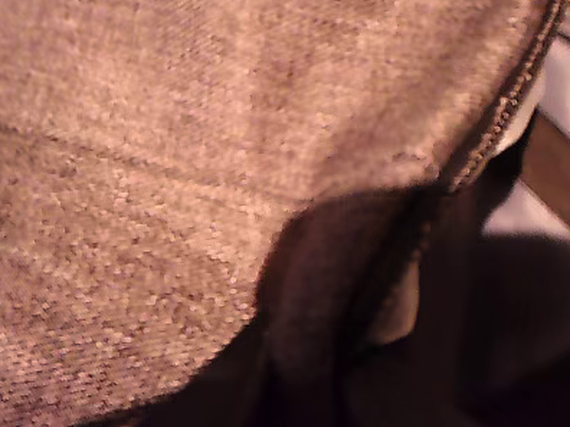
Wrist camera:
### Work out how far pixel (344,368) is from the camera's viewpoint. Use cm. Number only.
10.4

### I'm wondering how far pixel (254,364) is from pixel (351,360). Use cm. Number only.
1.6

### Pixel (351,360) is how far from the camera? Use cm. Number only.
10.5

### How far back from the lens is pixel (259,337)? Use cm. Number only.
11.5

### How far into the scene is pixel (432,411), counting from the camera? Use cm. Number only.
9.0

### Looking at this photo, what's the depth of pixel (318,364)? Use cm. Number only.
10.5

